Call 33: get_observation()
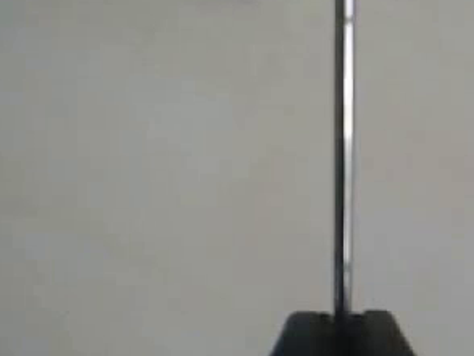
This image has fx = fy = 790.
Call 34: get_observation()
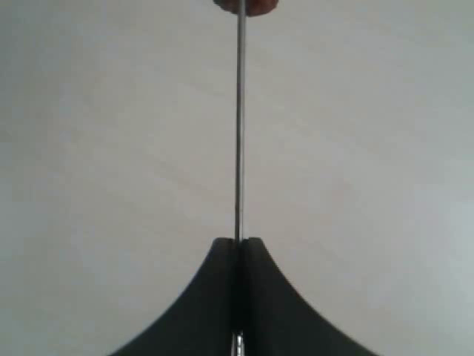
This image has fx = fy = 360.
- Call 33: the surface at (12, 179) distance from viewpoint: 32.4 cm.
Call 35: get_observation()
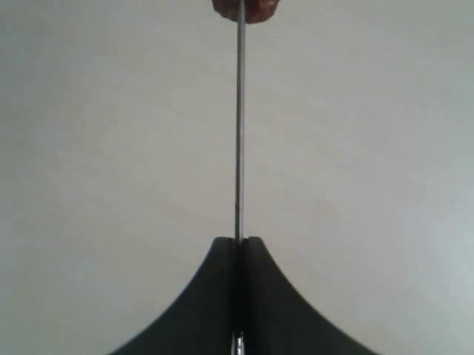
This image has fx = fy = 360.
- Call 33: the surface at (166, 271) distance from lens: 31.6 cm.
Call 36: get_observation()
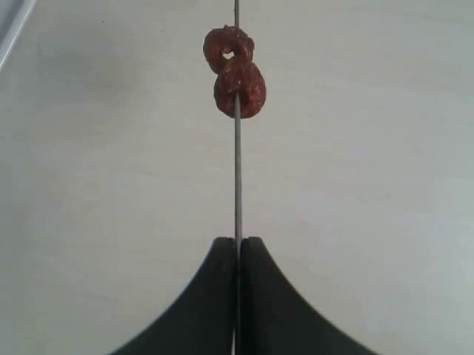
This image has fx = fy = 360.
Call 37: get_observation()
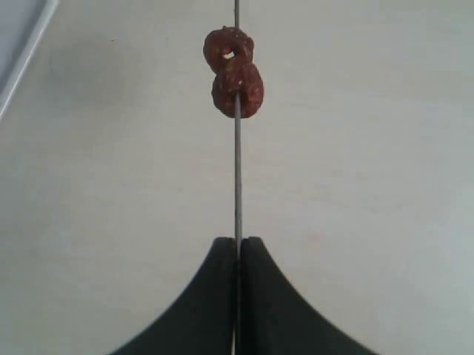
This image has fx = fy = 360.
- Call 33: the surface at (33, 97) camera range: 32.1 cm.
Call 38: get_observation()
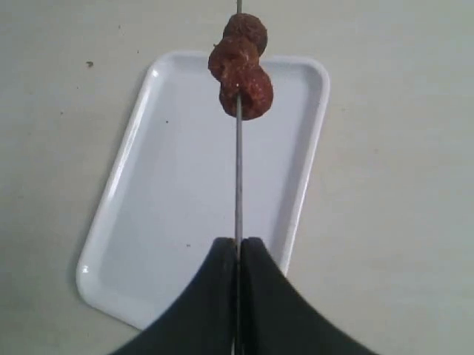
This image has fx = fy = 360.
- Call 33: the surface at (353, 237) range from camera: 30.2 cm.
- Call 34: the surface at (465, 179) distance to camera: 22.5 cm.
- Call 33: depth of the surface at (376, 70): 29.8 cm.
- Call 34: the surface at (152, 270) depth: 24.1 cm.
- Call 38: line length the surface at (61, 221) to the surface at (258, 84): 32.8 cm.
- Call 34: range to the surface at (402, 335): 24.6 cm.
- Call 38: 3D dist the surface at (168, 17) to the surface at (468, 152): 32.7 cm.
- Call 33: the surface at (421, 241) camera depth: 29.9 cm.
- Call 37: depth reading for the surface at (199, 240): 24.9 cm.
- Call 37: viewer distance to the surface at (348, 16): 27.5 cm.
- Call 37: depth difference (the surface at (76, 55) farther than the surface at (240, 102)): 12.6 cm.
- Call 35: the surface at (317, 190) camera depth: 22.8 cm.
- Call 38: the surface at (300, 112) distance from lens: 31.4 cm.
